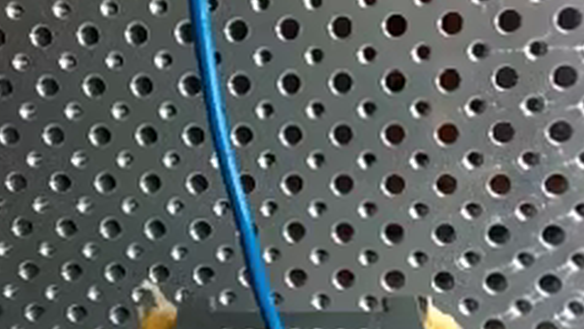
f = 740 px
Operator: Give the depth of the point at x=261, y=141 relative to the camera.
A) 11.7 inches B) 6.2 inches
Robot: A
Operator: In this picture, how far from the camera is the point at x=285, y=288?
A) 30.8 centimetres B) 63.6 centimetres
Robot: A
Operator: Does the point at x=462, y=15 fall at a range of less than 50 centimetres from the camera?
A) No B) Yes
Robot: B
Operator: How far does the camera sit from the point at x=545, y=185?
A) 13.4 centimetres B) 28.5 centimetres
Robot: B
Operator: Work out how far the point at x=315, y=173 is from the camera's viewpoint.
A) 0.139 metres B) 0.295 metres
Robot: B
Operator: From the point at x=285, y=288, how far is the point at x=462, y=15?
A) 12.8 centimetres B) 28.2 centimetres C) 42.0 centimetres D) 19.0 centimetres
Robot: A
